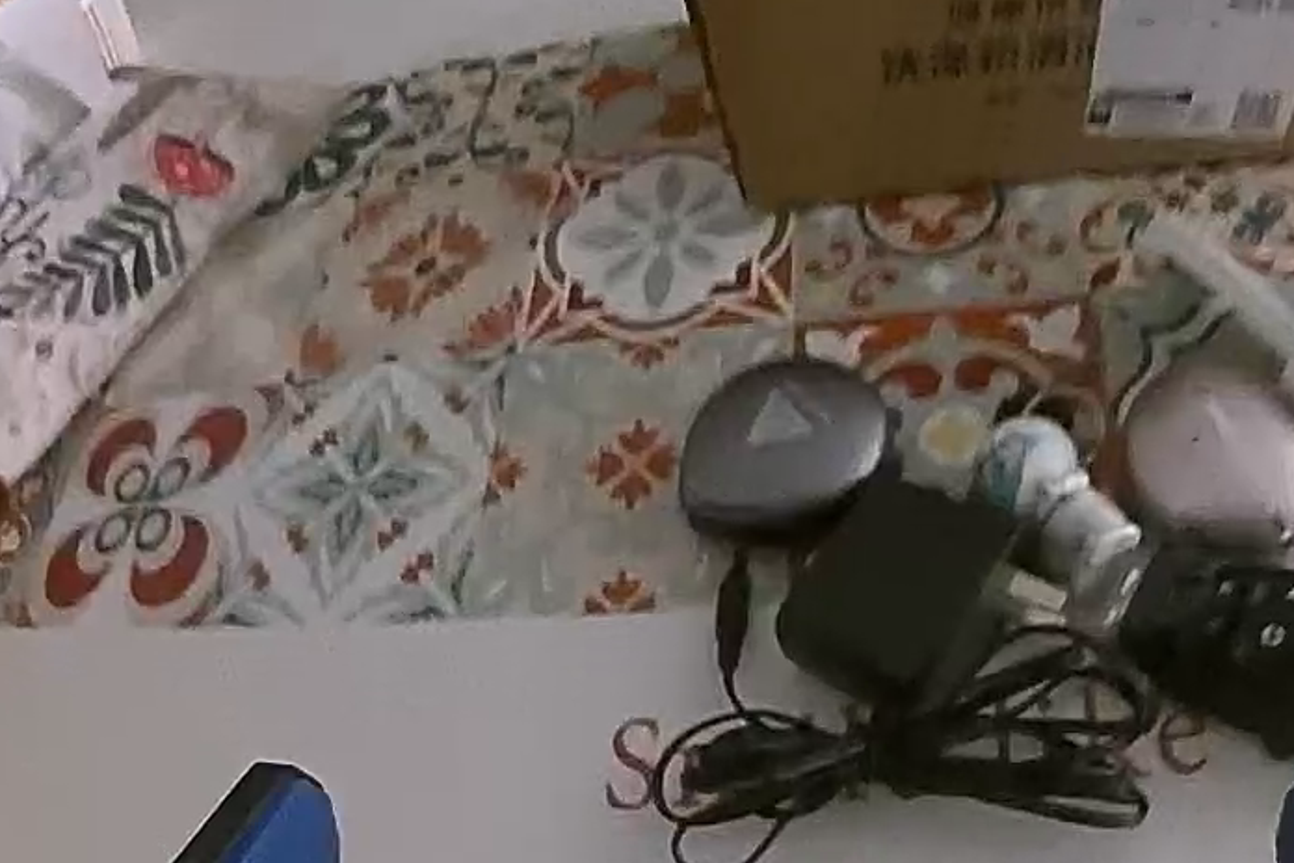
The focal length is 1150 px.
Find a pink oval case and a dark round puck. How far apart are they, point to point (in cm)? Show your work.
Pink oval case: at (1231, 452), depth ≈ 27.3 cm
Dark round puck: at (785, 443), depth ≈ 29.8 cm
Gap in the image plane ≈ 11.2 cm
Depth gap = 29.8 - 27.3 = 2.5 cm
Straight-line distance = sqrt(gap in the image plane^2 + depth gap^2) = sqrt(11.2^2 + 2.5^2) = 11.5 cm
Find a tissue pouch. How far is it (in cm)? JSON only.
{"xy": [60, 266], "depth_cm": 36.9}
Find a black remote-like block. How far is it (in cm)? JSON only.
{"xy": [1278, 629], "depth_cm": 23.9}
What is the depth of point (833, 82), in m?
0.346
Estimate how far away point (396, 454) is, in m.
0.355
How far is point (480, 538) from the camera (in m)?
0.329
